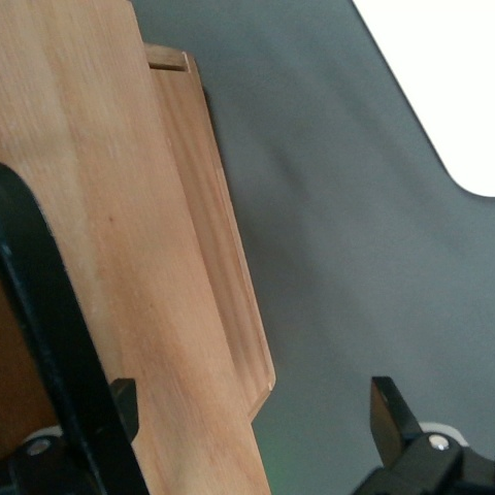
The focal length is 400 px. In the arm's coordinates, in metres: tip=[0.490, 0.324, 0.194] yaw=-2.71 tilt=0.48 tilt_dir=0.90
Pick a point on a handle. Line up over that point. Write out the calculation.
Handle: at (37, 298)
Where the gripper would land: (369, 232)
Gap right in the picture ~ -0.017 m
Gap up in the picture ~ 0.064 m (measured parallel to the ground, though from here the point appears below the landing spot)
Picture right, in the arm's axes = (cos(yaw), sin(yaw)) = (cos(-2.71), sin(-2.71)) = (-0.908, -0.418)
Picture up, in the arm's axes = (-sin(yaw), cos(yaw)) = (0.418, -0.908)
Move = gap right * picture right + gap up * picture up = -0.017 * (-0.908, -0.418) + 0.064 * (0.418, -0.908) = (0.042, -0.051) m
Goal = tip + move = (0.490, 0.324) + (0.042, -0.051) = (0.532, 0.273) m
Distance to move = sqrt(0.042**2 + (-0.051)**2) = 0.066 m
Lined up before the move (within 0.02 m)? 0.066 >= 0.02, so no
